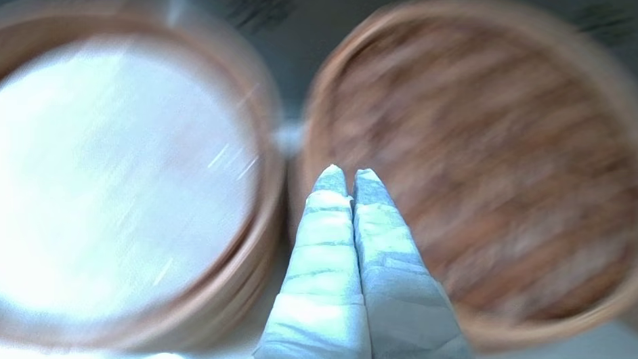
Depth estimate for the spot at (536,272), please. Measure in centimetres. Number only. 30.0
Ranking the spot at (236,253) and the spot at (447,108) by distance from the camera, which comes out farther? spot at (447,108)
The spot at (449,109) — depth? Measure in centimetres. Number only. 33.8
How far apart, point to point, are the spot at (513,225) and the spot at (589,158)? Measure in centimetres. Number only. 8.4
